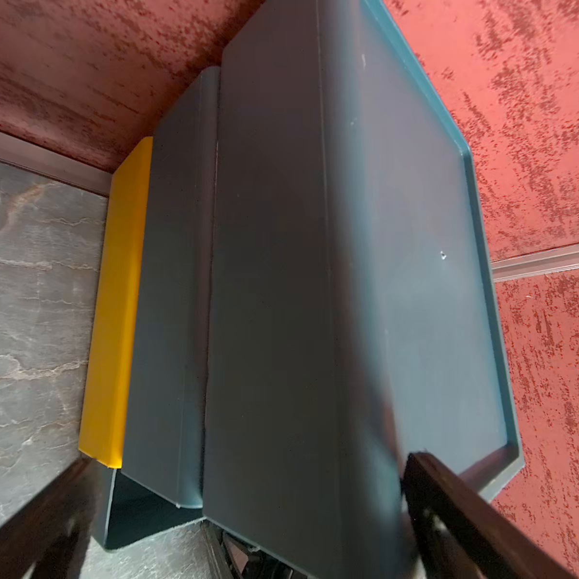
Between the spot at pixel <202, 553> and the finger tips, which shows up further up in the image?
The finger tips are further up in the image.
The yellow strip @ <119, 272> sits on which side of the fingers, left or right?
Pretty sure it's left.
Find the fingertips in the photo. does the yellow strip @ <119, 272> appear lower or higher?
The yellow strip @ <119, 272> is higher in the photo.
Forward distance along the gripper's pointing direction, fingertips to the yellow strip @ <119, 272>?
About 13.8cm along the axis.
